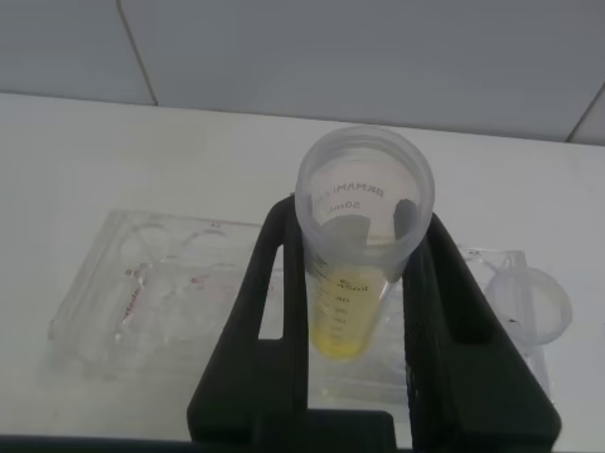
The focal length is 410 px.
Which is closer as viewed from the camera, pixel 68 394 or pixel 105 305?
pixel 68 394

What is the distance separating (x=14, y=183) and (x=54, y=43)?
0.431 ft

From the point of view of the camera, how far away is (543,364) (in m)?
0.254

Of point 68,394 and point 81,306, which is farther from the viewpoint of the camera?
point 81,306

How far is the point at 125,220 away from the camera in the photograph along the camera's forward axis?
33.5cm

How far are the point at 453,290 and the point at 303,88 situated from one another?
1.053ft

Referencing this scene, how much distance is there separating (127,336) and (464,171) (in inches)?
11.74

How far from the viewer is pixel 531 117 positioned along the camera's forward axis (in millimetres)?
360

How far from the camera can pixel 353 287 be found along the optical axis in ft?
0.346

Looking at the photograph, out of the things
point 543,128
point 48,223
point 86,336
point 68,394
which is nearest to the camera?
point 68,394

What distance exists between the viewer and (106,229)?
1.087 ft

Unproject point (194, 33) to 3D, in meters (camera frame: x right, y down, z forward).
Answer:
(-0.090, -0.162, 0.347)

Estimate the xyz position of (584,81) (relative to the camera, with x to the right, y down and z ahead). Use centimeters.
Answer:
(23.1, -11.9, 32.5)

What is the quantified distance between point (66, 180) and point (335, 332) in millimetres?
325

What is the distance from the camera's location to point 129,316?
0.935ft

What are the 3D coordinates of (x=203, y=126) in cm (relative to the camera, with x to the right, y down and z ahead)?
(-9.5, -9.7, 39.9)

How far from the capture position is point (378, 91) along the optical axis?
365 mm

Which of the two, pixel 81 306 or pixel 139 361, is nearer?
pixel 139 361

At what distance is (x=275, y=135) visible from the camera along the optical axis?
15.38 inches

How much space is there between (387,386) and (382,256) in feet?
0.607

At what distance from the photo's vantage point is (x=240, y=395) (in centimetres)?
6.9

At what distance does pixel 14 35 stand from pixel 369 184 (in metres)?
0.417

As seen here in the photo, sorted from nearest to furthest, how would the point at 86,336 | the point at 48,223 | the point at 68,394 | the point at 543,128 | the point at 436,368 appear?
the point at 436,368 < the point at 68,394 < the point at 86,336 < the point at 48,223 < the point at 543,128
